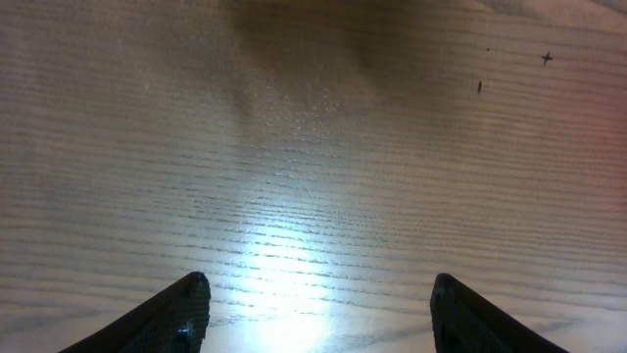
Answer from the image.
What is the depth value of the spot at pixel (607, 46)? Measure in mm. The distance between the lens and the spot at pixel (607, 46) is 167 mm.
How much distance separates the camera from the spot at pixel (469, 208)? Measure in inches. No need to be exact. Measured from the camera, the spot at pixel (469, 208) is 7 in away.
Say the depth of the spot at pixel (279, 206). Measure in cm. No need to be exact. The estimated depth of the spot at pixel (279, 206) from the camera is 17 cm.
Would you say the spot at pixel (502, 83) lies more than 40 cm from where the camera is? No
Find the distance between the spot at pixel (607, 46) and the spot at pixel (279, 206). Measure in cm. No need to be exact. Measured point to point, the spot at pixel (607, 46) and the spot at pixel (279, 206) are 19 cm apart.
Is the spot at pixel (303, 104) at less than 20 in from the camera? Yes
